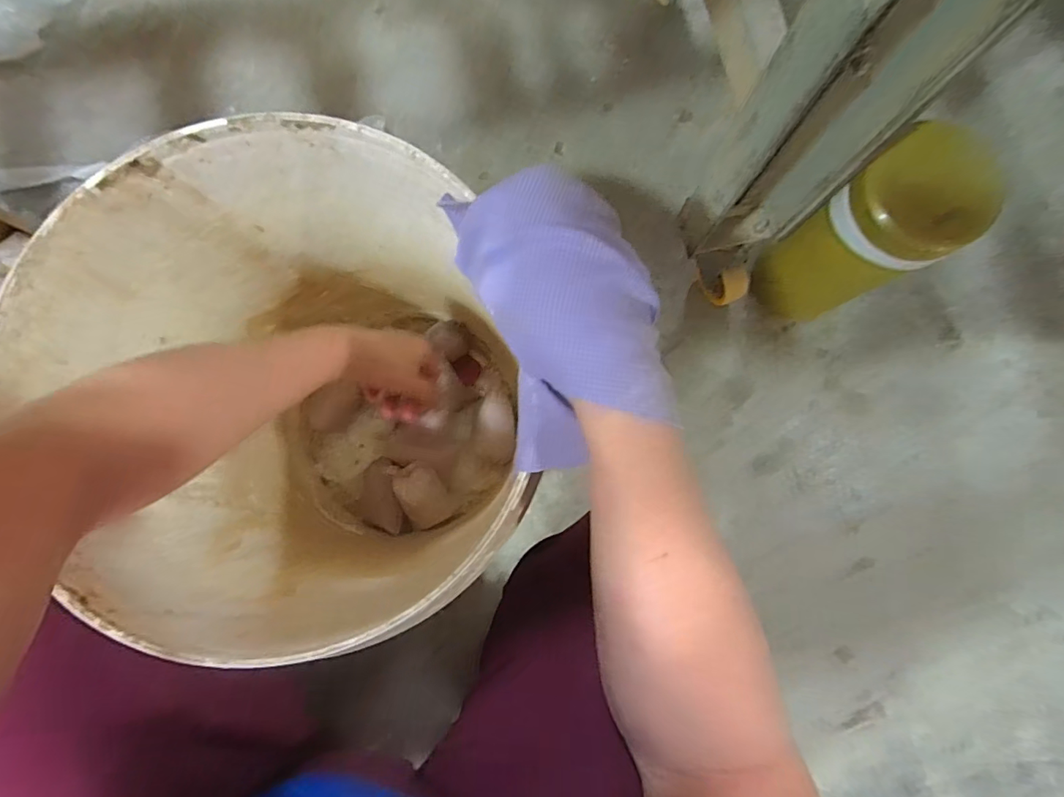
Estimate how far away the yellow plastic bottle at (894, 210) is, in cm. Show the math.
Edges: (779, 318), (986, 145)
Physical span ~ 28.6 cm
Span in the image = sqrt((986 - 779)**2 + (318 - 145)**2) = 270 px
Focal length ~ 490 px
Distance from the camera = focal length * physical span / span in the image = 490 * 28.6 / 270 = 51.9 cm
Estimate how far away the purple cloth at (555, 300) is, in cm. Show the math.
Edges: (504, 180), (586, 461)
Physical span ~ 15.0 cm
Span in the image = sqrt((586 - 504)**2 + (461 - 180)**2) = 293 px
Distance from the camera = focal length * physical span / span in the image = 490 * 15.0 / 293 = 25.1 cm
